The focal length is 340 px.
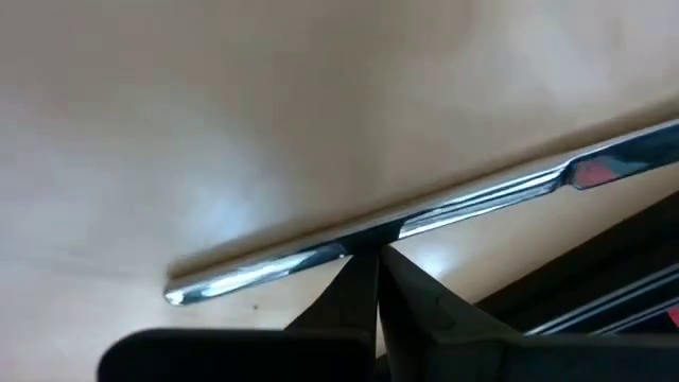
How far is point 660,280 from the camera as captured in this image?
0.135 metres

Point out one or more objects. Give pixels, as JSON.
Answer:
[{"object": "knife", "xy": [424, 216]}]

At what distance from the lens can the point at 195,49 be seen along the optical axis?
57mm

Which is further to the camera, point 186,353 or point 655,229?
point 655,229

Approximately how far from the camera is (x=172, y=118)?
0.065 meters

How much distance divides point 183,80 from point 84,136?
2.3 cm

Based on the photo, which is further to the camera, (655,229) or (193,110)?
(655,229)

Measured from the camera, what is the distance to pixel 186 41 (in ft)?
0.185

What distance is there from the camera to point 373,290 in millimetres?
71

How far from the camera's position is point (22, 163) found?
66 millimetres

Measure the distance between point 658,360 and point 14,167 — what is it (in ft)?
0.338

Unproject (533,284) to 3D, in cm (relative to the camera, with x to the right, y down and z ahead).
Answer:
(8.2, 3.9, 14.5)

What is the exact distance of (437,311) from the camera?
63 millimetres

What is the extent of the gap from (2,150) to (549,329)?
0.603 feet

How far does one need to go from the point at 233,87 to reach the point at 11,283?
8.1 centimetres

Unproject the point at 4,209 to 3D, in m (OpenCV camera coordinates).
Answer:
(-0.071, 0.003, 0.072)

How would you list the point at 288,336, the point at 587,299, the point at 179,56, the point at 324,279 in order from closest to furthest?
the point at 288,336 < the point at 179,56 < the point at 324,279 < the point at 587,299

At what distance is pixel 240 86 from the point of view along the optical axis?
6.3 cm
